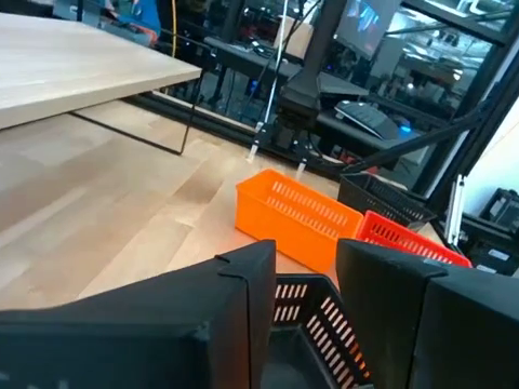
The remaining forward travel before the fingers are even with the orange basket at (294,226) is 28.6 cm.
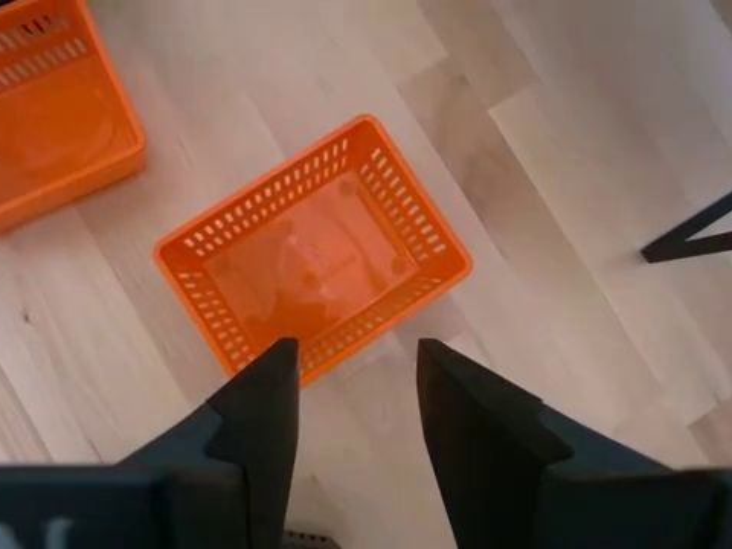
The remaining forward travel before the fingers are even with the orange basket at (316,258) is 22.7 cm.
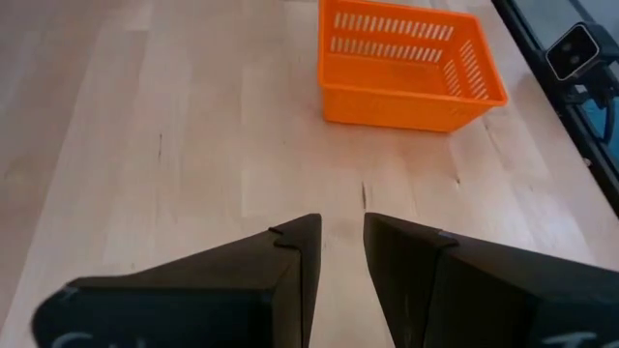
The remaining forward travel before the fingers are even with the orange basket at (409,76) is 25.7 cm.
